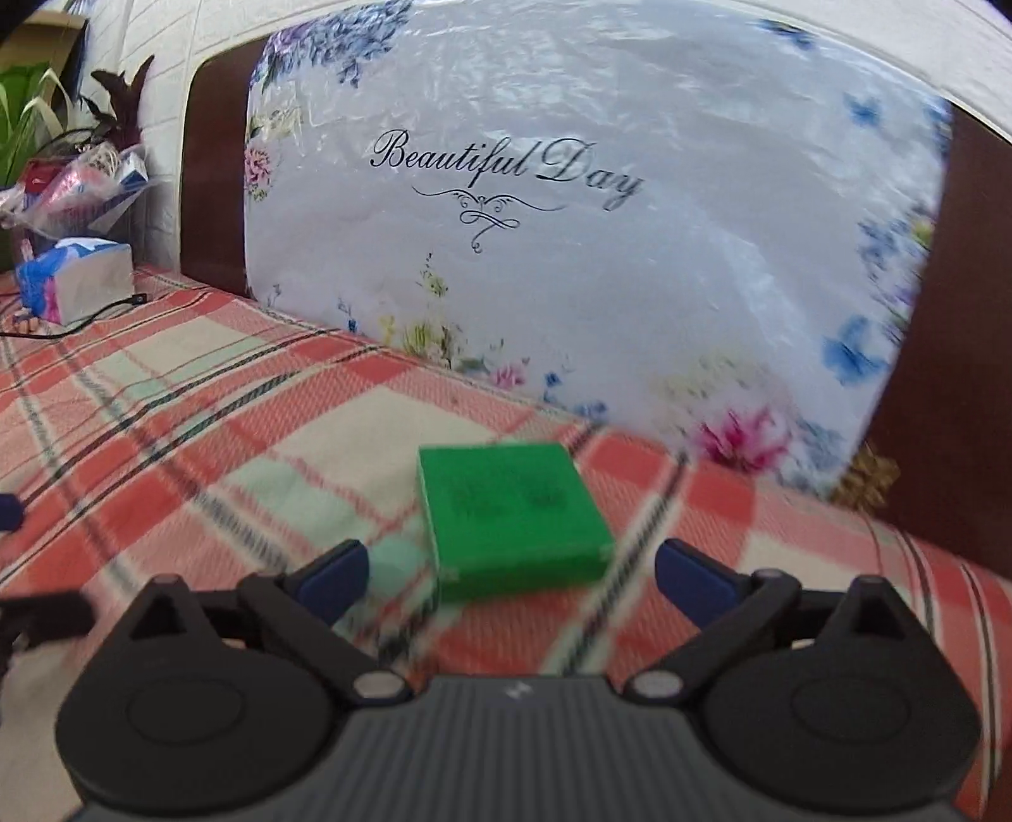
Robot gripper fingers open to 1 inch: is the green box near (514, 520) narrow enough to fit between them?
Answer:
No
Looking through the camera, how would the floral cover near (655, 218) have to move, left/right, up/down and forward/back, to end up at the green box near (514, 520)?
Answer:
Left: 2.7 inches, then down: 5.3 inches, then back: 2.1 inches
